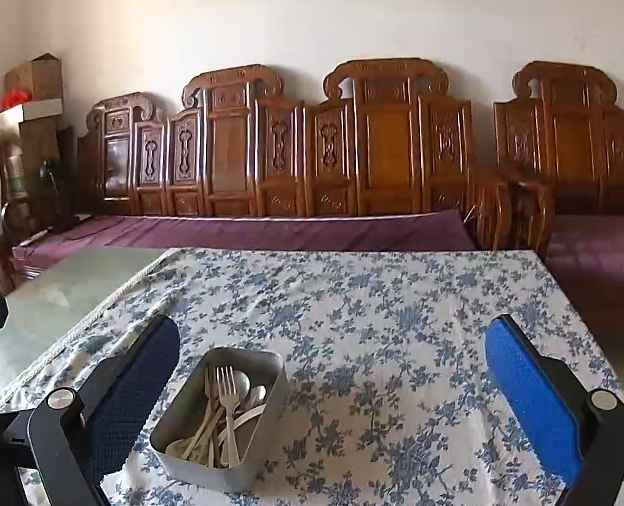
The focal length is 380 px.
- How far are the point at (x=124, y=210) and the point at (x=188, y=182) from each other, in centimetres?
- Around 44.9 centimetres.
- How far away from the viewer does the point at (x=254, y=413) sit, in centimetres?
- Approximately 45.2 centimetres.
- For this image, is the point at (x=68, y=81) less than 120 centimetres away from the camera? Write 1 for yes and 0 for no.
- 0
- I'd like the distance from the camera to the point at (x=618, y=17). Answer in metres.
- Its depth is about 1.019 metres.
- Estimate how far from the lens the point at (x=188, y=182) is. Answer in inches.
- Approximately 67.6 inches.
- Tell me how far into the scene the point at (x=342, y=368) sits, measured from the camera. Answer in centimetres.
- Somewhere near 55.5 centimetres.
